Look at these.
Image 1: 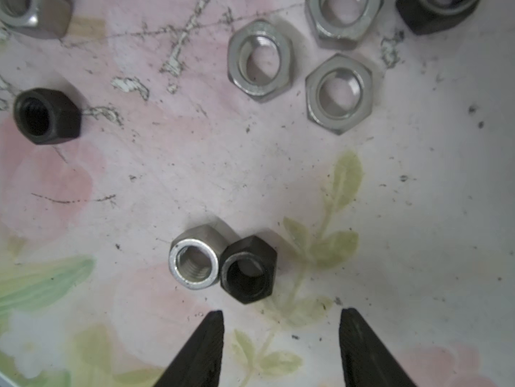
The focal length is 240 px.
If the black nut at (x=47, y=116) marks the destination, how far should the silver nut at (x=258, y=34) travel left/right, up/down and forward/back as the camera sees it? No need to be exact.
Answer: 4 inches left, 1 inch down and 1 inch forward
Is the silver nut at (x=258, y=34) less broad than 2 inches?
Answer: Yes
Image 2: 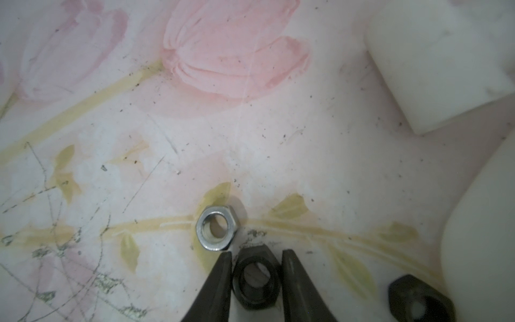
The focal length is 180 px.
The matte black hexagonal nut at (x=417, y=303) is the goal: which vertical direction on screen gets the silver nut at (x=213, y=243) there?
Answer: Down
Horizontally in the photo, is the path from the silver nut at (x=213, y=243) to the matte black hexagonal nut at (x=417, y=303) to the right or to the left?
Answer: Right
